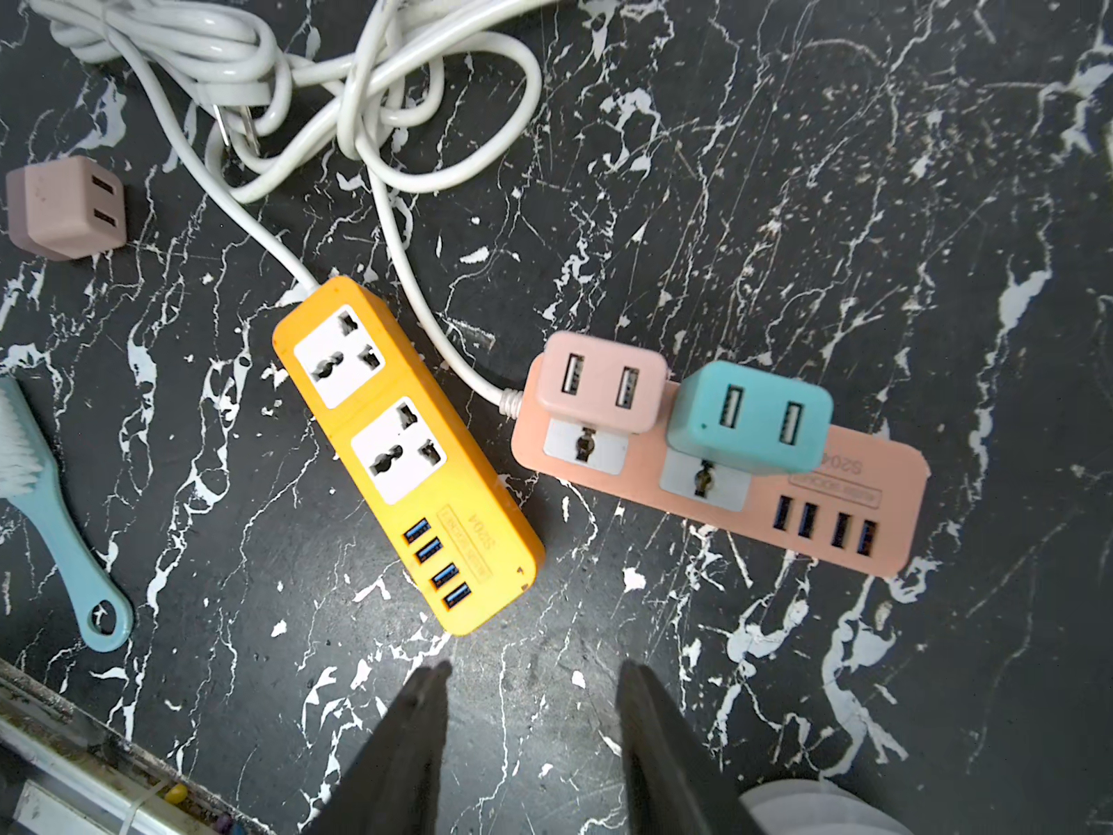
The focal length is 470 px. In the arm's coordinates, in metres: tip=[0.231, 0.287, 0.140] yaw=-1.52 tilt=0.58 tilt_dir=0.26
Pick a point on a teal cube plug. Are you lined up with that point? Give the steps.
Teal cube plug: at (750, 419)
Spot straight below the gripper: (573, 565)
Gap right in the picture ≈ 0.059 m
Gap up in the picture ≈ 0.057 m
Picture right, in the arm's axes = (cos(yaw), sin(yaw)) = (cos(-1.52), sin(-1.52)) = (0.051, -0.999)
Picture up, in the arm's axes = (-sin(yaw), cos(yaw)) = (0.999, 0.051)
Move = gap right × picture right + gap up × picture up = 0.059 × (0.051, -0.999) + 0.057 × (0.999, 0.051) = (0.060, -0.056) m
New position = tip + move = (0.231, 0.287) + (0.060, -0.056) = (0.291, 0.231) m
Distance to move = √(0.060² + (-0.056)²) = 0.082 m
Lined up (within 0.02 m)? 0.082 ≥ 0.02, so no
